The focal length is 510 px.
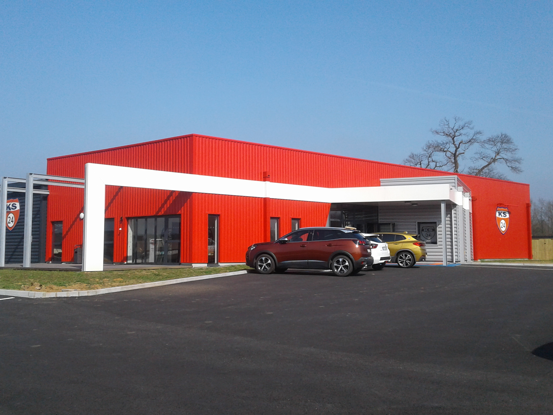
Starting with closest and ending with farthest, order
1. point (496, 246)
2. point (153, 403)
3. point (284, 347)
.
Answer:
1. point (153, 403)
2. point (284, 347)
3. point (496, 246)

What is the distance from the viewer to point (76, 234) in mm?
26183

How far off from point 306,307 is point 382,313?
1.49m

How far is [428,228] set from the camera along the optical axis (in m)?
26.9

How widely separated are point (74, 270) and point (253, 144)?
1060 centimetres

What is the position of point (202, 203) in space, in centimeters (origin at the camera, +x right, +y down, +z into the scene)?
(-328, -17, 2239)

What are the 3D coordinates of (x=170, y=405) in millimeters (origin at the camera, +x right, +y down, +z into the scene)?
(-955, 1790, 4532)

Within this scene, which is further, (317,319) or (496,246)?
(496,246)

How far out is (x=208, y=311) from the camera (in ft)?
32.1

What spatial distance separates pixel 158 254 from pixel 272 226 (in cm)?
574

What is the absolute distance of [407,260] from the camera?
68.3 feet

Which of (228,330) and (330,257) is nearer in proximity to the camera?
(228,330)

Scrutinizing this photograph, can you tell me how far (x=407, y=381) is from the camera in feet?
17.7

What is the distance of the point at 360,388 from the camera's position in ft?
16.7

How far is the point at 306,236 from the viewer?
17.1m

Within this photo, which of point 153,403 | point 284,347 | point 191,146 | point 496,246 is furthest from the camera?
point 496,246

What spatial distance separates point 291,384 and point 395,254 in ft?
54.4

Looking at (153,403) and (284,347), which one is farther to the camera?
(284,347)

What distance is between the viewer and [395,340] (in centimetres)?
735

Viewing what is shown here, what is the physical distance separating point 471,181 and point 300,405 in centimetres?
3260

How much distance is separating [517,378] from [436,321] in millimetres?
3220

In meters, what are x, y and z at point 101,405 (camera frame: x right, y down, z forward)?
(-1.60, 1.80, 4.54)

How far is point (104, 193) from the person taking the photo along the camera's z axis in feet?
60.3
